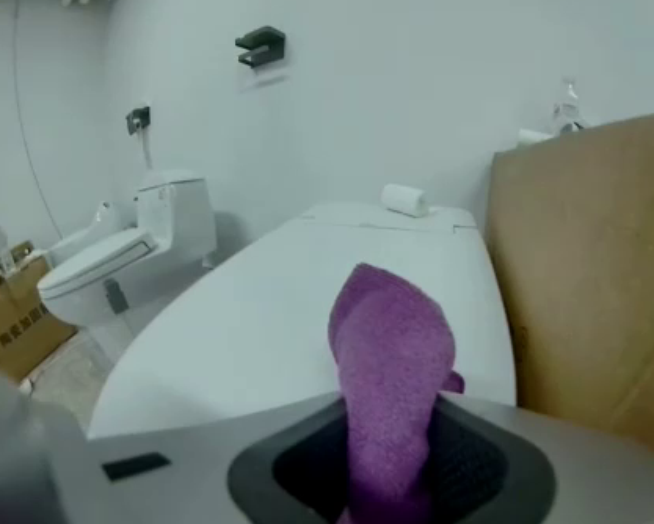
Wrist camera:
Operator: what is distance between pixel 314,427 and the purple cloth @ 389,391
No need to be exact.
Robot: 3 cm
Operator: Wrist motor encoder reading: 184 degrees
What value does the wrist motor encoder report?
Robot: 184 degrees
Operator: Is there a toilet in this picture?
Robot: Yes, there is a toilet in the picture.
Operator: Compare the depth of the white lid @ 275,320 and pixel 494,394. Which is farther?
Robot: the white lid @ 275,320
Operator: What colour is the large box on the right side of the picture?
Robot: The large box on the right is brown.
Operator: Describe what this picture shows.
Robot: A robot's gripper holds a purple cloth in front of a large white toilet lid, with another toilet, cardboard boxes and a pale wall around it.
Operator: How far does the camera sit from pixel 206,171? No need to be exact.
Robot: 116 cm
